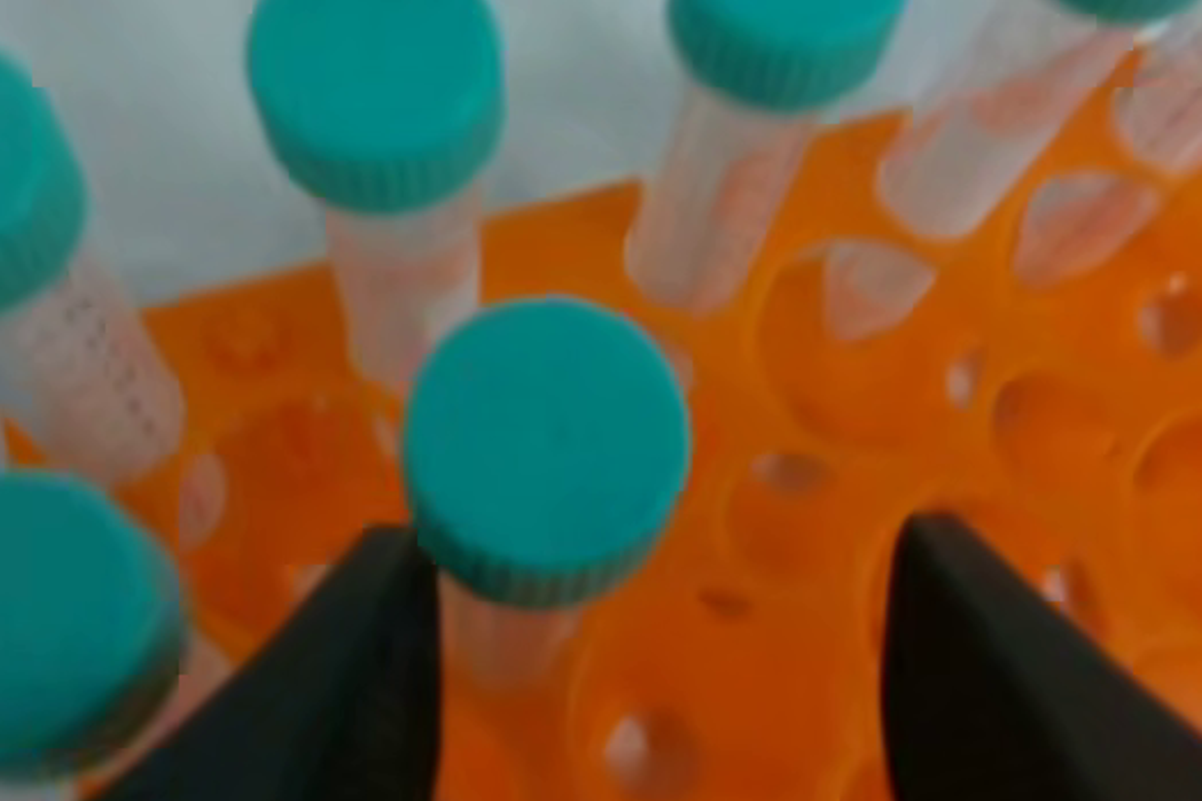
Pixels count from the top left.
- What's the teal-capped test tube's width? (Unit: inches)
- 0.7 inches
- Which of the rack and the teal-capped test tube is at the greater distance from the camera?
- the rack
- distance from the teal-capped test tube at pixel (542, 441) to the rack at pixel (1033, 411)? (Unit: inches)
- 4.4 inches
